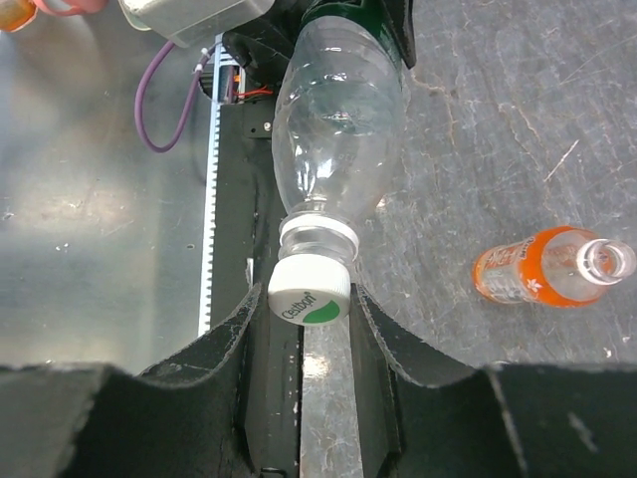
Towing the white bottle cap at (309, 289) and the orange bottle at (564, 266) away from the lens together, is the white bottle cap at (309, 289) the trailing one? yes
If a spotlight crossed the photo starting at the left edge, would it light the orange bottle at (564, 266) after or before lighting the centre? after
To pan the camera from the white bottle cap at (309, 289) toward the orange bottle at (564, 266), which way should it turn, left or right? right
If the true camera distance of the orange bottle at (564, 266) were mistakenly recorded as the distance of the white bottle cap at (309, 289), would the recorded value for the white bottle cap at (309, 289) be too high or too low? too high
